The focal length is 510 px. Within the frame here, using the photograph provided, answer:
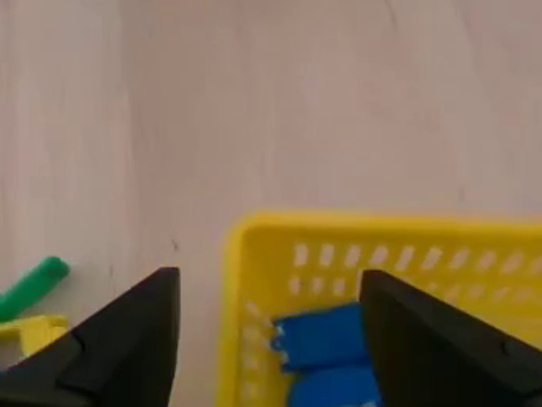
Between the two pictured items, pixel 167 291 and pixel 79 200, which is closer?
pixel 167 291

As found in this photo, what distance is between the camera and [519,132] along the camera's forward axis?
0.20m

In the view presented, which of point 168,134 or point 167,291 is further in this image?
point 168,134

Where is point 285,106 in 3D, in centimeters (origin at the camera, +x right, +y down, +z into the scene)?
(0.5, -3.9, 20.5)

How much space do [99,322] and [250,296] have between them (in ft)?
0.24

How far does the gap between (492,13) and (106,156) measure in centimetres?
17.1

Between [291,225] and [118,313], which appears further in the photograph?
[291,225]

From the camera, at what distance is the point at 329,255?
142mm

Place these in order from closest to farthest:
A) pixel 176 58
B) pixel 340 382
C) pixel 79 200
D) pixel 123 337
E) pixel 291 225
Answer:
pixel 123 337
pixel 291 225
pixel 340 382
pixel 79 200
pixel 176 58

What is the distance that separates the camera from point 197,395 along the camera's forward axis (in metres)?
0.17

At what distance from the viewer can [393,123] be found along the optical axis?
20.3cm

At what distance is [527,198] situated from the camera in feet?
0.64

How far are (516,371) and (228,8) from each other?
0.633 ft

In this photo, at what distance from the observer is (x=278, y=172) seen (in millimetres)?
195

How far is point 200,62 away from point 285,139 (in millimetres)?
50

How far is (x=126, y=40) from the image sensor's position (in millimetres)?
214

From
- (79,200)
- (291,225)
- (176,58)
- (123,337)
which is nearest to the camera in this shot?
(123,337)

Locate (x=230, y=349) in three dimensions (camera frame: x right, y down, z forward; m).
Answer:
(-0.010, 0.034, 0.118)

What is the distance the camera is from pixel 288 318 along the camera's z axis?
0.16 meters

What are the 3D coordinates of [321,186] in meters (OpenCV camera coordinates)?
(0.018, -0.006, 0.194)

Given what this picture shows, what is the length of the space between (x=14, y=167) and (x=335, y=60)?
13.6 centimetres

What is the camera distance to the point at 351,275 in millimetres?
153

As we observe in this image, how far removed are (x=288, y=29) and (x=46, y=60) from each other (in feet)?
0.34
